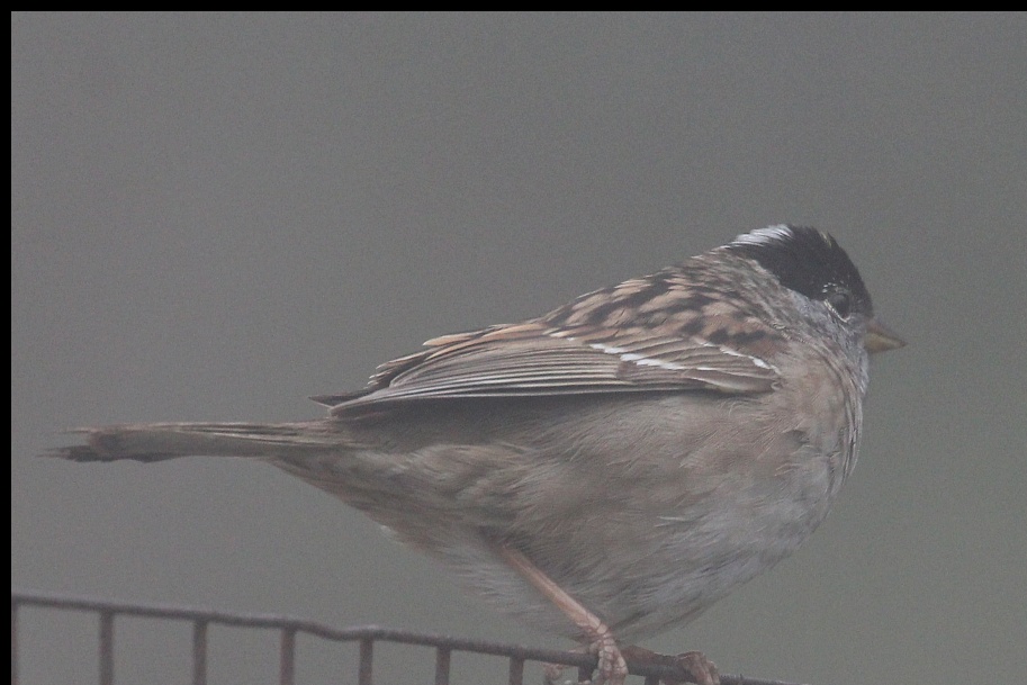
Compute the depth of the bird in camera coordinates. Report lengths in centimetres. 32.9 centimeters.
